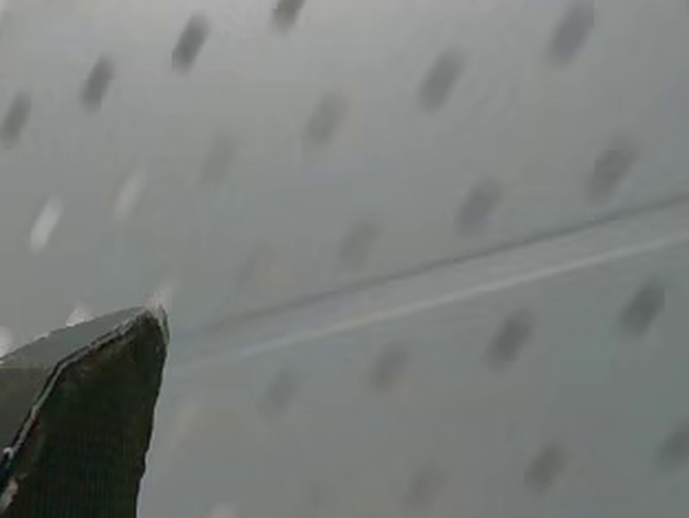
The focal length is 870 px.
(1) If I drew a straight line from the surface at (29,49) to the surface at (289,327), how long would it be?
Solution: 91 millimeters
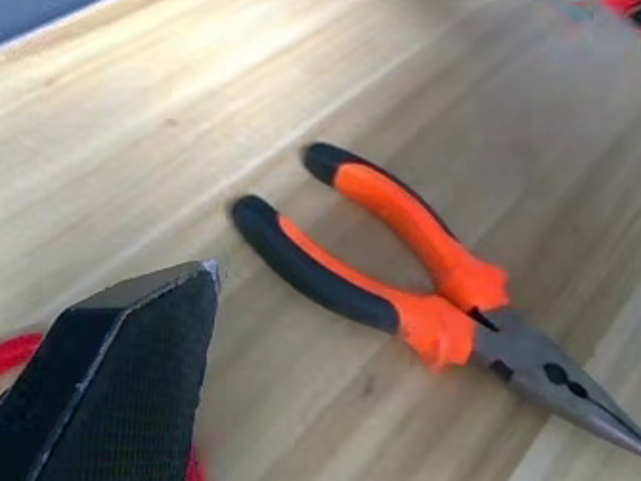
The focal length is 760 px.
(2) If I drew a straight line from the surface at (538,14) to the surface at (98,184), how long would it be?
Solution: 233 millimeters
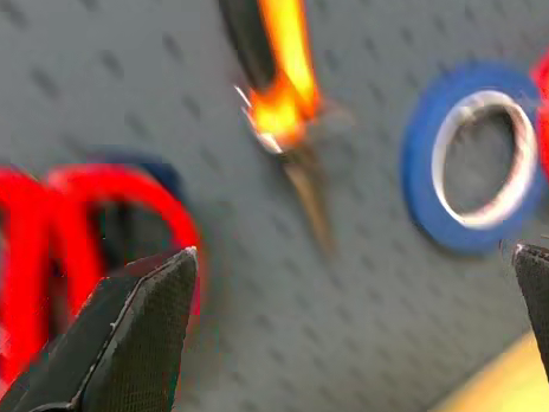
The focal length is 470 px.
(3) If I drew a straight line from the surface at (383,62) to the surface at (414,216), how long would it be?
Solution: 92 millimeters
